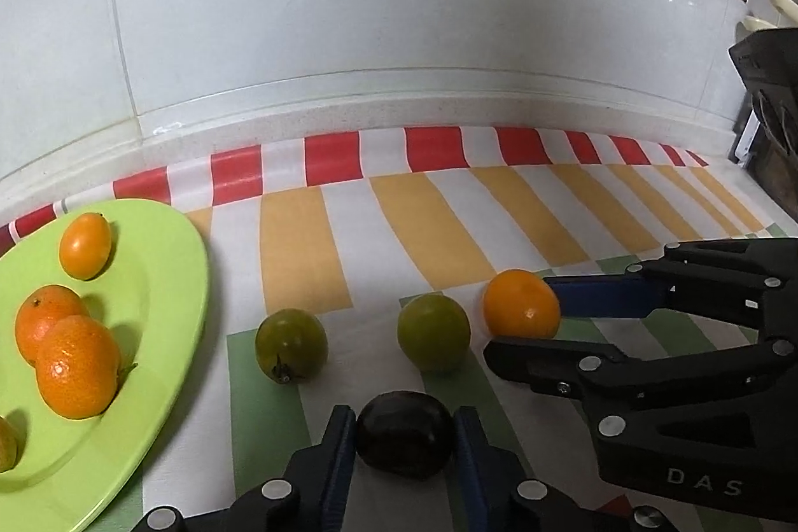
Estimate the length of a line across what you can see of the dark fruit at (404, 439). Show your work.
True size ≈ 2.7 cm
Opposite edges: (398, 476), (413, 391)
Size in pixels = √((413 - 398)² + (476 - 391)²) = 86 px
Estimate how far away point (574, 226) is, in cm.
22.2
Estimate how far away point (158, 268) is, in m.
0.161
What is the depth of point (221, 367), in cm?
14.5
